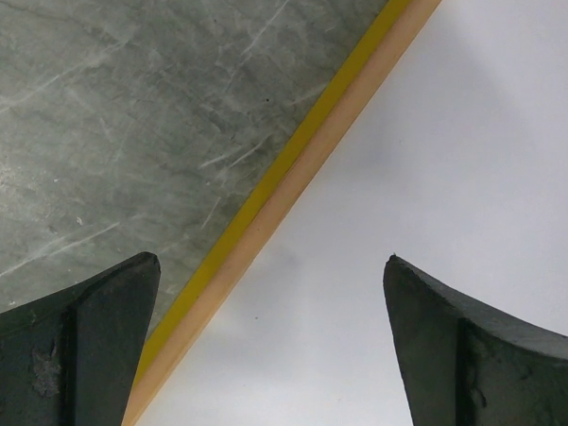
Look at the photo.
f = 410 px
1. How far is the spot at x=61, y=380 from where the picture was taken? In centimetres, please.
8.7 centimetres
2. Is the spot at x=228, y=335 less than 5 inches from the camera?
No
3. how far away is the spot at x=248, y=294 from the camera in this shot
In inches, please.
9.7 inches
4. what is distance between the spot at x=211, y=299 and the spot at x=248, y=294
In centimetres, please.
3.4 centimetres
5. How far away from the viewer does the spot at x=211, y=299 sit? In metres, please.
0.217 metres
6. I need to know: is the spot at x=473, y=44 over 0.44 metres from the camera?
No
